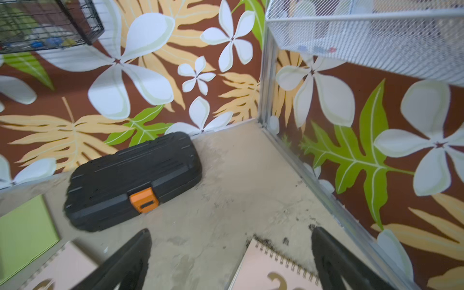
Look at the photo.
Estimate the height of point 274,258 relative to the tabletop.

Relative to the tabletop, the height of point 274,258 is 0 mm.

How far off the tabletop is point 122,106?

Measured up from the tabletop, point 122,106 is at 126 mm.

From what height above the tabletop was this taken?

The camera is 315 mm above the tabletop.

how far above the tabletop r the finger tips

The fingertips are 215 mm off the tabletop.

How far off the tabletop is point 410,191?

Point 410,191 is 99 mm above the tabletop.

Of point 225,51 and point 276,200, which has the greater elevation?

Of point 225,51 and point 276,200, point 225,51 is higher.

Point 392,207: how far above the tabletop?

Measured up from the tabletop, point 392,207 is at 53 mm.

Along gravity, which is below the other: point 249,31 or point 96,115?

The one that's lower is point 96,115.

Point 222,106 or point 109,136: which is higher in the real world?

The one that's higher is point 222,106.

